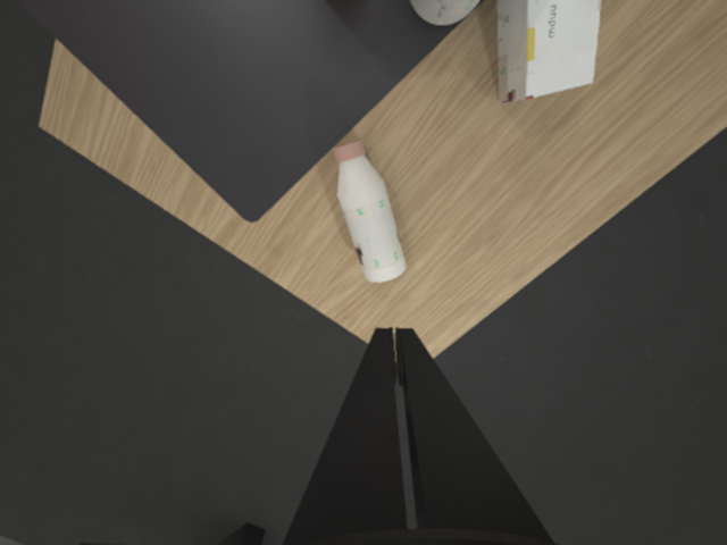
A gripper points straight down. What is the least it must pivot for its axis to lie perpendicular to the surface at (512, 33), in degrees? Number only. 90
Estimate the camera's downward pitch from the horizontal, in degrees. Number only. 62
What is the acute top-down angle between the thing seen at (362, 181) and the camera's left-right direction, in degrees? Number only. 73
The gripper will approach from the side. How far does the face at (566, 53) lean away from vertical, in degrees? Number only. 90
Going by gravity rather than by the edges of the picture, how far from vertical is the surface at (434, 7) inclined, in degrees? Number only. 0
